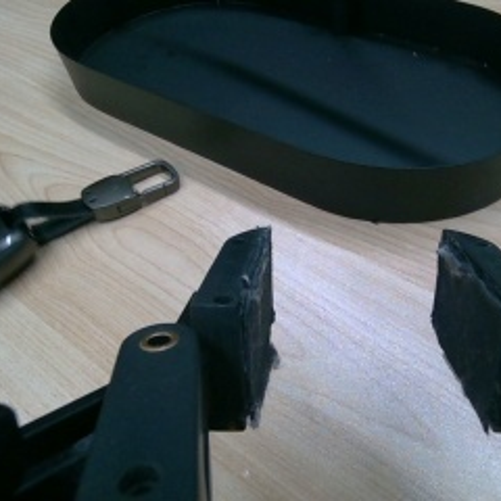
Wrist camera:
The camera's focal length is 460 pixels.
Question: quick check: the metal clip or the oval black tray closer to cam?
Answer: metal clip

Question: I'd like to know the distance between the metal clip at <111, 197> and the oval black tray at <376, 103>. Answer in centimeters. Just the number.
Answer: 14.4

